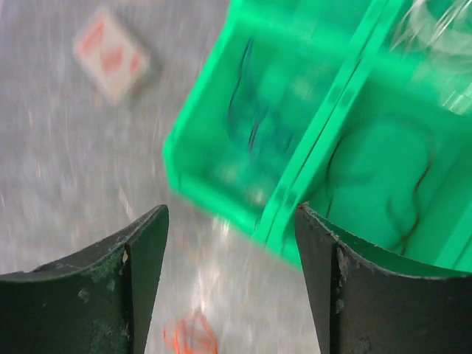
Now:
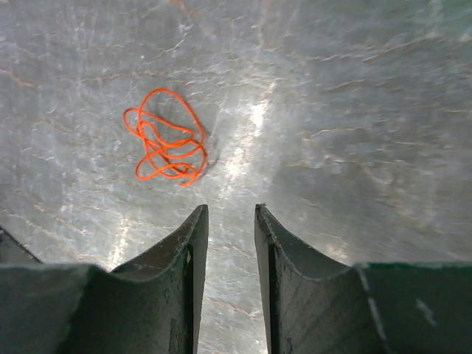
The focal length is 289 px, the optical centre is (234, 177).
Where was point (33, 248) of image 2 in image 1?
out of view
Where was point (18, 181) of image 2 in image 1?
out of view
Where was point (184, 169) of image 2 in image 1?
out of view
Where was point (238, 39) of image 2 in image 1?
[234, 287]
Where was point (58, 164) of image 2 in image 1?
out of view
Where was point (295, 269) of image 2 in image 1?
on the gripper
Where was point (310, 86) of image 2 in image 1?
[278, 317]
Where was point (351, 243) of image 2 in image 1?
out of view
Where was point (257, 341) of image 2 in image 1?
out of view
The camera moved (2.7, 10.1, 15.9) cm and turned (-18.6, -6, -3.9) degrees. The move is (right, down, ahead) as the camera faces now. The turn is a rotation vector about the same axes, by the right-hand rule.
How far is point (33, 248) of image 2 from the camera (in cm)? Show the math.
Same point in image 1: out of view, so can't triangulate
Depth by eye: about 32.0 cm
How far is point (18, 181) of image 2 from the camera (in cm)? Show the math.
Same point in image 1: out of view, so can't triangulate
Depth by eye: about 30.6 cm
